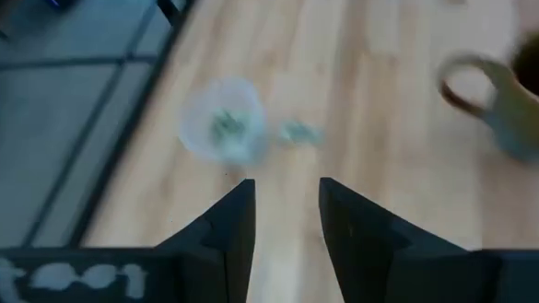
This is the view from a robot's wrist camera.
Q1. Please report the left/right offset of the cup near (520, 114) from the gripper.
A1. Around 19.7cm right.

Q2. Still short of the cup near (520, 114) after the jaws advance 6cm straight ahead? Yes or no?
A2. yes

